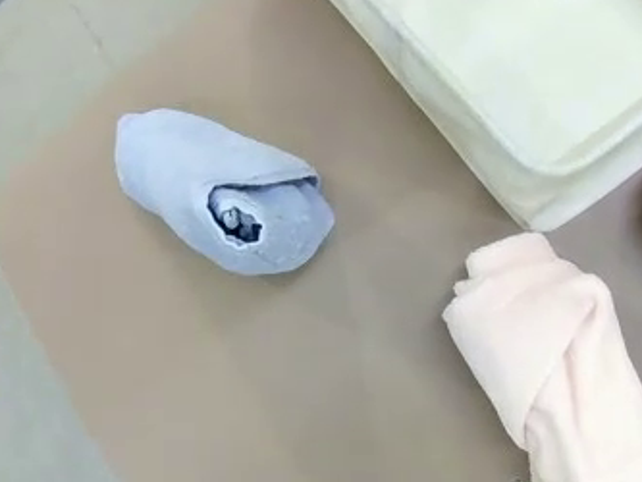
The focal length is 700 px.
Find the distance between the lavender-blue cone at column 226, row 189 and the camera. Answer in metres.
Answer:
0.396 m
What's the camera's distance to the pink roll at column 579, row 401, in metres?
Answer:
0.411 m
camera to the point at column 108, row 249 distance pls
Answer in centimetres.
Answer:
57.5 cm
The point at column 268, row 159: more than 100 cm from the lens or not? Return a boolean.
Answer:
False
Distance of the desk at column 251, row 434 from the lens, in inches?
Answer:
20.8 in
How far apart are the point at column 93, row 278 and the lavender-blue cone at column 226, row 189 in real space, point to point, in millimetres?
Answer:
234 mm
